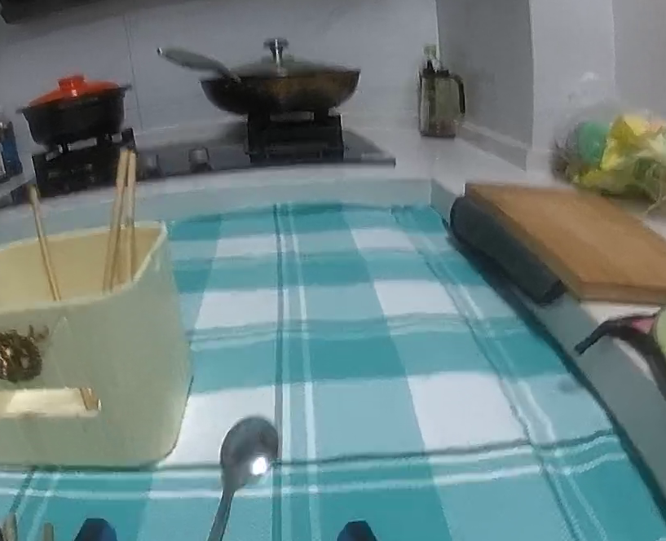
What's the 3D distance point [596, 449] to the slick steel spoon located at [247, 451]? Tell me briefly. The distance is about 24.5 cm.
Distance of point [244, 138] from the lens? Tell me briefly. 115.0 cm.
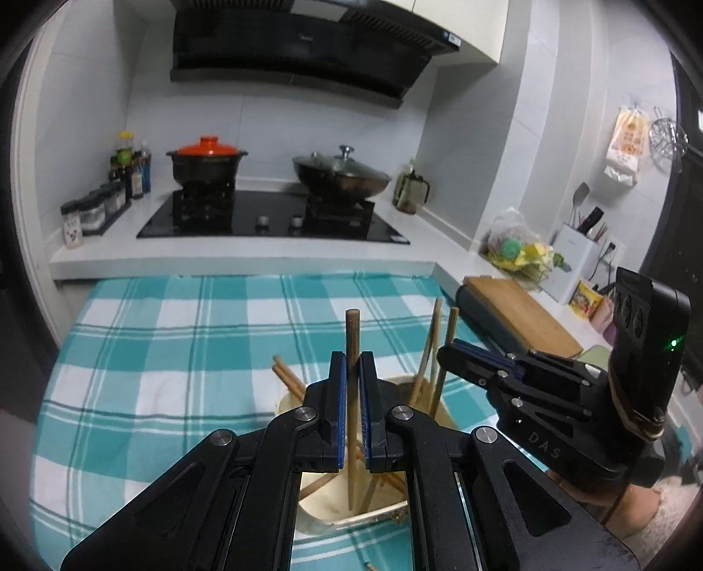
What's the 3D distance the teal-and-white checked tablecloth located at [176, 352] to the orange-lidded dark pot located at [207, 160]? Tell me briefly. The distance is about 49.9 cm.
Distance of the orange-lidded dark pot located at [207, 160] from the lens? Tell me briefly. 57.8 cm.
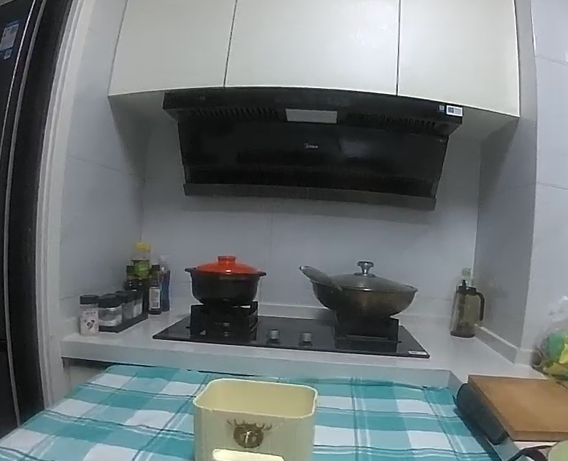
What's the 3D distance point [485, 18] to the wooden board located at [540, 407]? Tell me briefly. The distance is about 115.7 cm.
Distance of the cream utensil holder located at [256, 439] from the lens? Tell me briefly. 50.5 cm.
